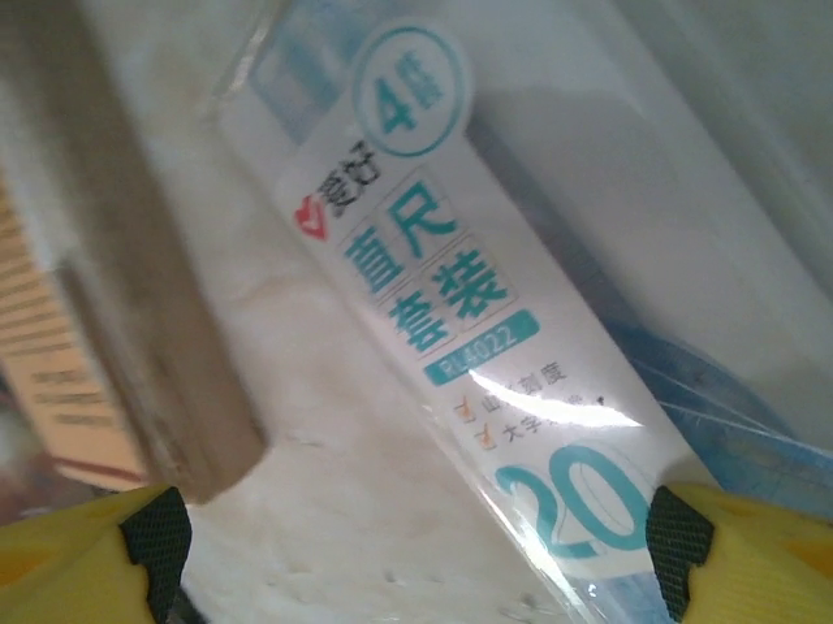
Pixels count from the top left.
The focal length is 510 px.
Find the ruler packet at <430, 286> in the image. Is the orange booklet at <46, 351> to the right or left of it?

Left.

Does sliding the orange booklet at <46, 351> across to the ruler packet at <430, 286> bring it closer to the camera or take it farther from the camera?

Closer.

